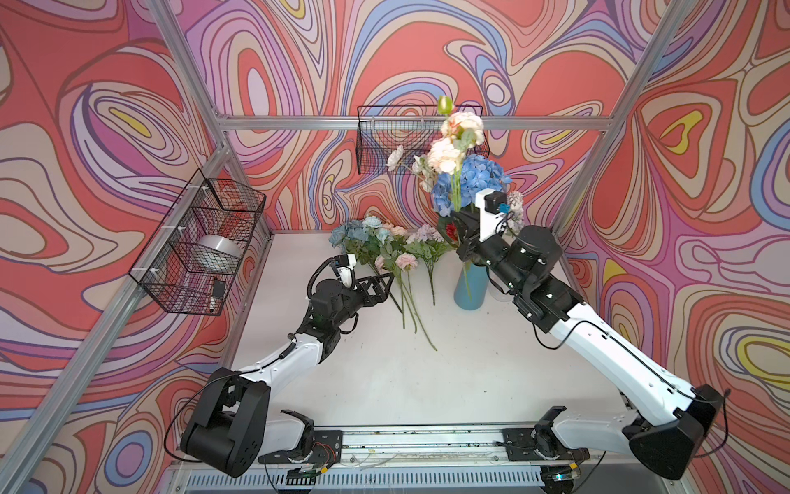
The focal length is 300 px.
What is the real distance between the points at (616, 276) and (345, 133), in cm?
97.8
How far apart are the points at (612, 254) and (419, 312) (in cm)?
63.6
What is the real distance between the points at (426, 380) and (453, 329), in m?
0.189
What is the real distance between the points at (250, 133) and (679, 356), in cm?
132.8
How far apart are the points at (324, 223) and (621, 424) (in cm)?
109.6
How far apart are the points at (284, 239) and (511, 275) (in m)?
1.005
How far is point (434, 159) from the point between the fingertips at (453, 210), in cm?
12.5
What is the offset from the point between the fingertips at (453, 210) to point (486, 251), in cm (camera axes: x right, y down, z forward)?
4.9, 8.8, -7.5
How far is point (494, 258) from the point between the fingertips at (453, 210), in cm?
14.6
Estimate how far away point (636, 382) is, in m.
0.422
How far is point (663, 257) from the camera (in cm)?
76.5
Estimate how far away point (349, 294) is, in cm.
73.6
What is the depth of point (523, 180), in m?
1.130
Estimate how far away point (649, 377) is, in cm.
41.9
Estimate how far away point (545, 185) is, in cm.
114.0
